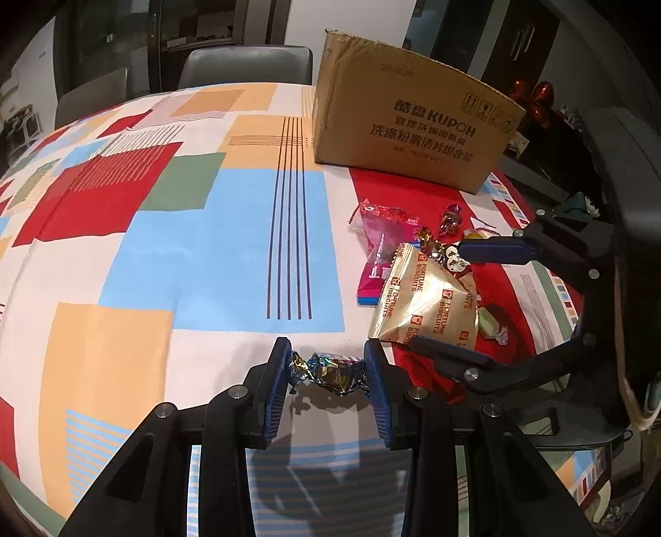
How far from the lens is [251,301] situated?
0.16 meters

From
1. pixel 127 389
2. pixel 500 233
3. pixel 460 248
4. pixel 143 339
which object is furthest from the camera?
pixel 500 233

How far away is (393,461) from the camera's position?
0.12 m

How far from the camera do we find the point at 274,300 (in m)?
0.16

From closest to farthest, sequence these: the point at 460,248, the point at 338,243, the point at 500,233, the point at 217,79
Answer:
the point at 460,248 < the point at 338,243 < the point at 500,233 < the point at 217,79

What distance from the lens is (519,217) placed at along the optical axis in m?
0.31

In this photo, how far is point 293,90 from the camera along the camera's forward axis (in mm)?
449

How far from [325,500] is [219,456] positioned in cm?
9.4

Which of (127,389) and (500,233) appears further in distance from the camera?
(500,233)

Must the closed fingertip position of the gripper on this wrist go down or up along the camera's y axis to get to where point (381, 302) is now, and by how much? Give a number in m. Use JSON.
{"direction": "up", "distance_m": 0.021}

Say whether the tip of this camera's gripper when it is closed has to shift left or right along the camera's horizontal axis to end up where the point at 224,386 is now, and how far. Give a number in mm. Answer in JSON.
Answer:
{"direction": "left", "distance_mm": 59}

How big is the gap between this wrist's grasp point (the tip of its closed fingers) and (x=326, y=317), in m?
0.04

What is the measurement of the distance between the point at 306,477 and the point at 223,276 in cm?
13.9

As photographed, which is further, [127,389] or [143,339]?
[143,339]

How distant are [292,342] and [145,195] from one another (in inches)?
8.35

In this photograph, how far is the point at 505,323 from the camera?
189mm

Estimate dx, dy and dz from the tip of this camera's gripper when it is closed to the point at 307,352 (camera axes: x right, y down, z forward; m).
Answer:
(-0.012, 0.008, 0.018)

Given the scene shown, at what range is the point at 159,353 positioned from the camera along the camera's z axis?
5.03 inches

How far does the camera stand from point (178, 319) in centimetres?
14.3

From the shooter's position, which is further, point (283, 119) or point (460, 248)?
point (283, 119)

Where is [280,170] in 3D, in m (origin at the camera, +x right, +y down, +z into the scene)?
(-0.050, -0.117, 0.248)

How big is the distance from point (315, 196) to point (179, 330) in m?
0.17

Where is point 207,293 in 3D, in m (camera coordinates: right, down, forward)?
(-0.081, 0.009, 0.157)

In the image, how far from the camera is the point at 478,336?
175mm

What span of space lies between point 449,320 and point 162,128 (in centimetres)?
45.7

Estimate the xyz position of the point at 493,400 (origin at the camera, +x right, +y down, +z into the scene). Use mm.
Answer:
(73, 52, 85)

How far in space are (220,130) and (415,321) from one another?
13.60 inches
